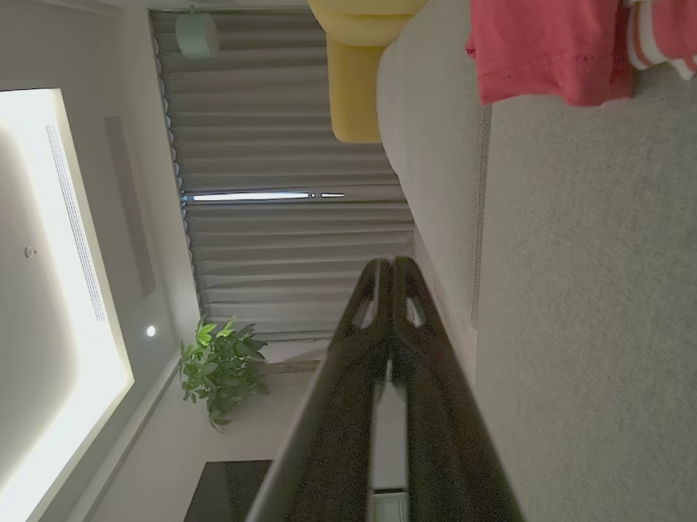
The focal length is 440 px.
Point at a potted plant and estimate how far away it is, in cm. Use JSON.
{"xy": [221, 358], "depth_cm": 338.1}
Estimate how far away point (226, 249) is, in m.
4.01
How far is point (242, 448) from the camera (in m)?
3.08
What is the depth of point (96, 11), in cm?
297.5
